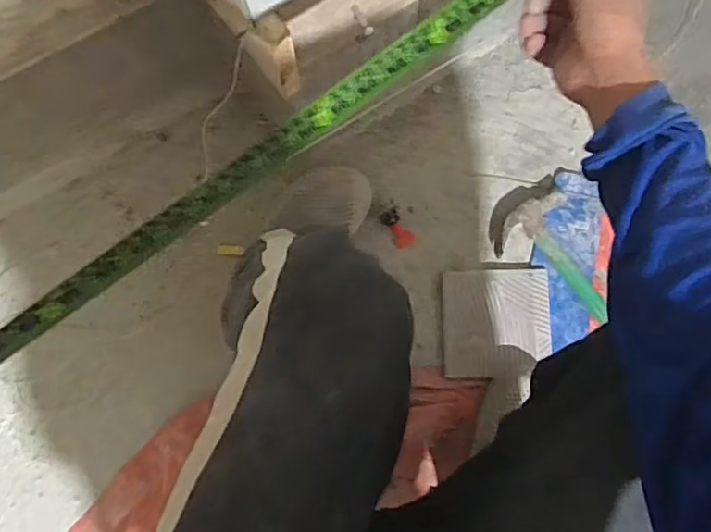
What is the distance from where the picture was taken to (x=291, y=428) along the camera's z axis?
37.7cm

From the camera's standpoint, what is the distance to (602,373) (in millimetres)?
423

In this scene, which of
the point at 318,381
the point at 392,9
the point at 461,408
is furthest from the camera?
the point at 461,408

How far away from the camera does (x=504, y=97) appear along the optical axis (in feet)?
2.979

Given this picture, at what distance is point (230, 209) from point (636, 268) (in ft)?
2.078

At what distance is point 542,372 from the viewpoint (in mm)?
465

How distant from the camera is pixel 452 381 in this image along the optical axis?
0.826 metres

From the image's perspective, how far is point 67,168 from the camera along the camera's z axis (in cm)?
90.4

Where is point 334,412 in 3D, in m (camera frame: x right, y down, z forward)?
(-0.012, 0.094, 0.389)

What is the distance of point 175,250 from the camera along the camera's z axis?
882 mm

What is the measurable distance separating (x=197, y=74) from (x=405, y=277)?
1.270ft

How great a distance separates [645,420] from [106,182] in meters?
0.774

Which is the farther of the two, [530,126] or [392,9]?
[530,126]

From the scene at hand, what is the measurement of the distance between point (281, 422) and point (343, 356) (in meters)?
0.055

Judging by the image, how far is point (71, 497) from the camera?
0.826m

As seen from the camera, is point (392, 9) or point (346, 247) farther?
point (392, 9)

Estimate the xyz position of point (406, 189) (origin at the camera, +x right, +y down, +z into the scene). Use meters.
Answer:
(0.078, -0.113, 0.901)

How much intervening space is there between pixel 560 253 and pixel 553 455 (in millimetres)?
466

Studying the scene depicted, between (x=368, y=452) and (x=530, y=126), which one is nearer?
(x=368, y=452)

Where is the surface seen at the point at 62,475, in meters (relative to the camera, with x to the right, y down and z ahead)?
(-0.381, 0.276, 0.836)

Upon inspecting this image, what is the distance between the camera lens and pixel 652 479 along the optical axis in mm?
342

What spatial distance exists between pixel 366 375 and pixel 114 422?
59.6cm

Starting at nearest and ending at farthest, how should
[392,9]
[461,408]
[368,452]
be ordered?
1. [368,452]
2. [392,9]
3. [461,408]
